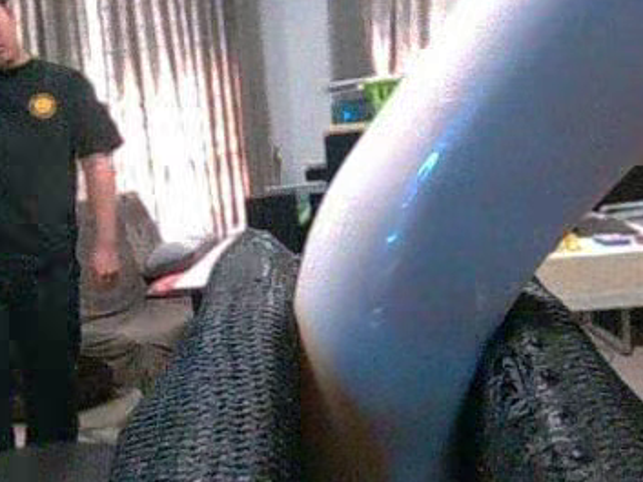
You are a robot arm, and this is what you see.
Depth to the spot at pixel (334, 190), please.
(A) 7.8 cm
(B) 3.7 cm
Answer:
A
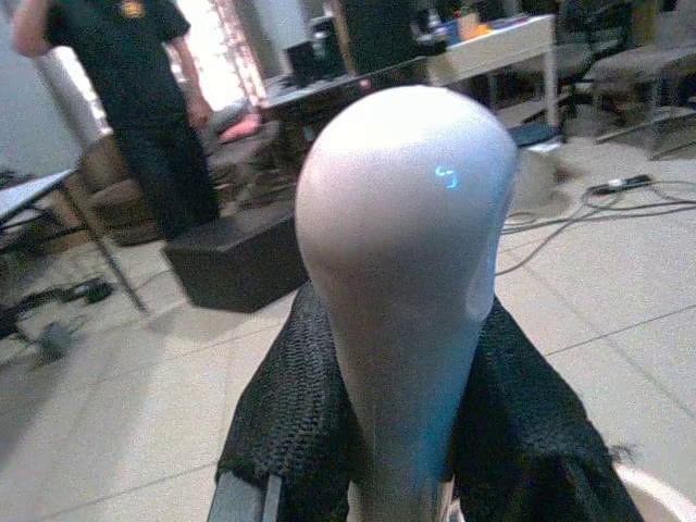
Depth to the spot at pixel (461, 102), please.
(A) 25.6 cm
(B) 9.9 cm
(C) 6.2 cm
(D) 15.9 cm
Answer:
C
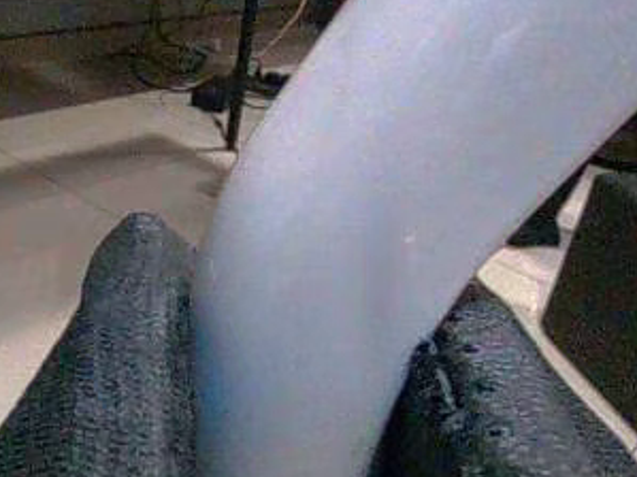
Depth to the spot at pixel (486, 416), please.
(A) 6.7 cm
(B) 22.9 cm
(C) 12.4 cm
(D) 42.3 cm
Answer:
A
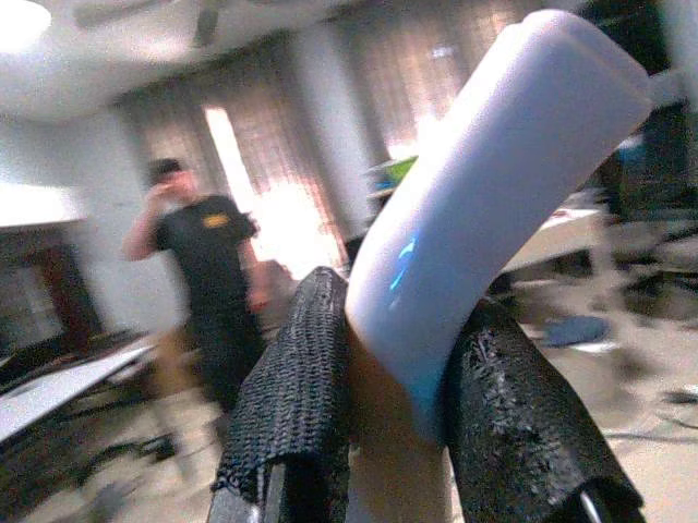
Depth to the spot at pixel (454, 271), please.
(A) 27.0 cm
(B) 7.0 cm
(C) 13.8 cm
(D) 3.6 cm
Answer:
B
